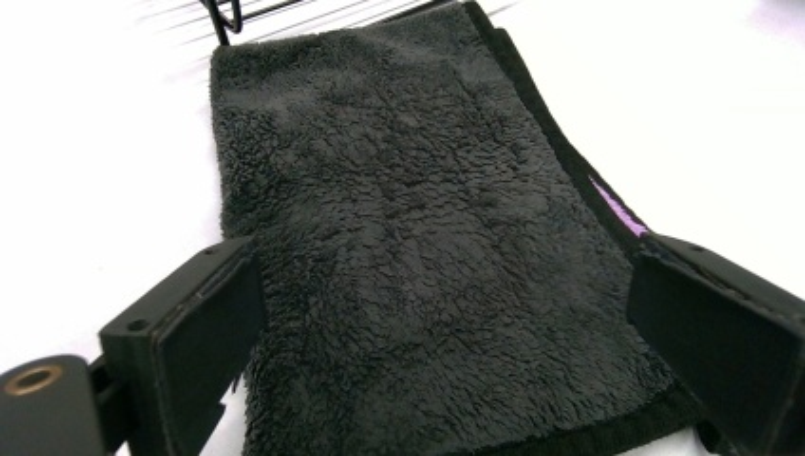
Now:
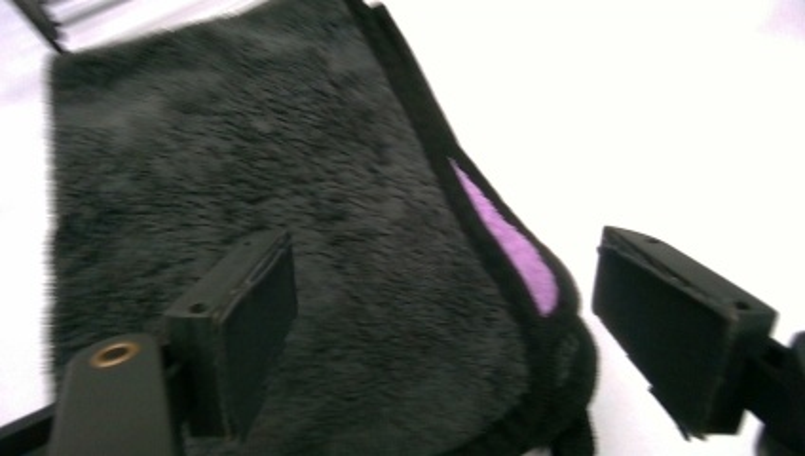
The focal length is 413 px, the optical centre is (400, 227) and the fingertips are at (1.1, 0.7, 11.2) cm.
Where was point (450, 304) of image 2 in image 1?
[601, 286]
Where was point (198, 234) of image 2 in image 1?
[363, 208]
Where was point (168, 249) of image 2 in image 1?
[337, 218]
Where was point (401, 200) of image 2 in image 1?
[542, 194]
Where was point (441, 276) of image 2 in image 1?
[589, 262]
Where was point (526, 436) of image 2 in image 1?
[675, 416]
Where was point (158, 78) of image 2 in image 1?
[309, 74]
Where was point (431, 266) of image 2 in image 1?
[579, 253]
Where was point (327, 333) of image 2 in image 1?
[493, 302]
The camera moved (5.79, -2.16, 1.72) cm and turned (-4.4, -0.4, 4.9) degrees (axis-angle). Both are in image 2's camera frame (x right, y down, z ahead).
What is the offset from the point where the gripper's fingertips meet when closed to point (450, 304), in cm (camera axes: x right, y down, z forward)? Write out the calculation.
Same point in image 1: (601, 286)
Lens distortion: small
Corrected for the turn = (601, 286) rotated by (4.4, 0.4, -4.9) degrees = (606, 237)
Shift in x = 606 − 450 = 156 px
Pixels from centre = 606 − 400 = 206 px
Depth = (focal length × move right − pixels from centre × move ahead) / shift = (413 × 5.79 − 206 × 1.72) / 156 = (2391.27 − 354.32) / 156 = 2036.95 / 156 = 13.1 cm
Right of the camera = (x − centre x) × depth / focal length = (450 − 400) × 13.1 / 413 = 1.6 cm
Down from the camera = (y − centre y) × depth / focal length = (304 − 227) × 13.1 / 413 = 2.4 cm
Offset = (right, down, depth) − fingertips = (1.6, 2.4, 13.1) − (1.1, 0.7, 11.2) = (0.5, 1.7, 1.9) cm
Between the fingers? no
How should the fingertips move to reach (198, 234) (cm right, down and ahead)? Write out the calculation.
Same point in image 1: (363, 208)
Lens distortion: small
Corrected for the turn = (363, 208) rotated by (4.4, 0.4, -4.9) degrees = (363, 179)
Shift in x = 363 − 198 = 165 px
Pixels from centre = 363 − 400 = -37 px
Depth = (focal length × move right − pixels from centre × move ahead) / shift = (413 × 5.79 − (-37) × 1.72) / 165 = (2391.27 − (-63.64)) / 165 = 2454.91 / 165 = 14.9 cm
Right of the camera = (x − centre x) × depth / focal length = (198 − 400) × 14.9 / 413 = -7.3 cm
Down from the camera = (y − centre y) × depth / focal length = (234 − 227) × 14.9 / 413 = 0.3 cm
Offset = (right, down, depth) − fingertips = (-7.3, 0.3, 14.9) − (1.1, 0.7, 11.2) = (-8.4, -0.4, 3.7) cm
Between the fingers? no
